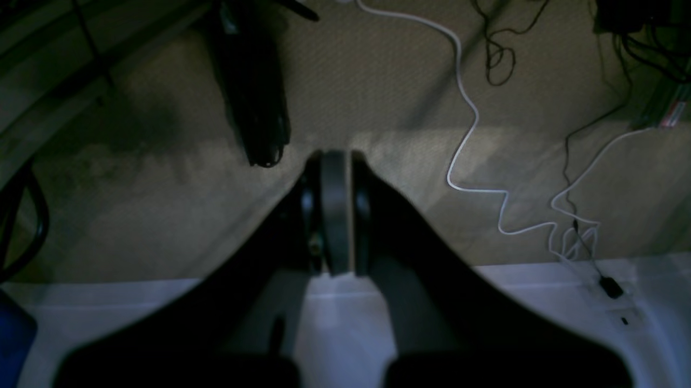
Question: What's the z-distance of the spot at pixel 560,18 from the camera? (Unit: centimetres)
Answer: 19.7 centimetres

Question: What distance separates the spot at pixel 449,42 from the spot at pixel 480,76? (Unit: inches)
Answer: 1.5 inches

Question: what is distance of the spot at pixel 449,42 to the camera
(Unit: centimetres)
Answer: 20.0 centimetres

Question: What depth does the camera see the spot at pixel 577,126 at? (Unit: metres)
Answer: 0.253 metres

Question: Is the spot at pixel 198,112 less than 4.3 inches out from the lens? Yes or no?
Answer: no

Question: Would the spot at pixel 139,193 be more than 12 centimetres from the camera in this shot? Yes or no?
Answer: yes

